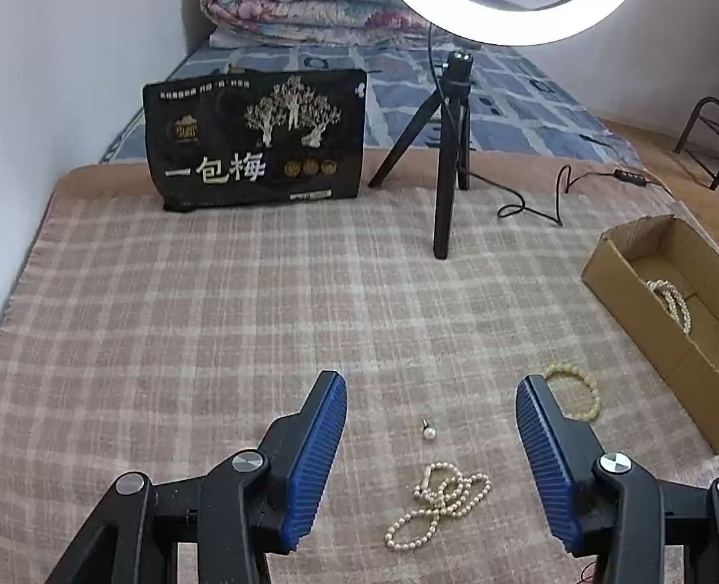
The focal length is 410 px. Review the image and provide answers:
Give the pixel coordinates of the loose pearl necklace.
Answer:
(438, 503)

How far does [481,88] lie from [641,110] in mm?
1487

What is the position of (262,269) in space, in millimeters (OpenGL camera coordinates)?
(-93, 21, -384)

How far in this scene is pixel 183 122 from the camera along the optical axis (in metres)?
0.37

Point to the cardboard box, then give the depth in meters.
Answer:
[642, 284], 0.313 meters

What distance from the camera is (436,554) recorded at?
0.23 m

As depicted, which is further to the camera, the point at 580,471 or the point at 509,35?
the point at 509,35

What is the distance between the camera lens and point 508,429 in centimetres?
28.6

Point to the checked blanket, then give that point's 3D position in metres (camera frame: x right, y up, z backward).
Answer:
(173, 325), at (-0.162, -0.029, -0.332)

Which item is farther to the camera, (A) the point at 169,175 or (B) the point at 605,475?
(A) the point at 169,175

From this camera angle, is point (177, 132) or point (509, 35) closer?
point (509, 35)

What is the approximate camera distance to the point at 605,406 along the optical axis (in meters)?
0.30

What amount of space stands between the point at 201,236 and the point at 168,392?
0.18m

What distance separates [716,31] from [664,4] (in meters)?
0.43

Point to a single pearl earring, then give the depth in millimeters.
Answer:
(428, 430), 283 millimeters

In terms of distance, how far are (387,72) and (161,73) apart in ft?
1.70

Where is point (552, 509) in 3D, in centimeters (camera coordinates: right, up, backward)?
(3.8, -4.6, -7.1)

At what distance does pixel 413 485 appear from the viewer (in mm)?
259

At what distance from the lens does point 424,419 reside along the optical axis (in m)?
0.29

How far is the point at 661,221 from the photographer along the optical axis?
1.303ft

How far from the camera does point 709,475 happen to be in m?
0.24

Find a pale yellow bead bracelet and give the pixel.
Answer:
[578,388]
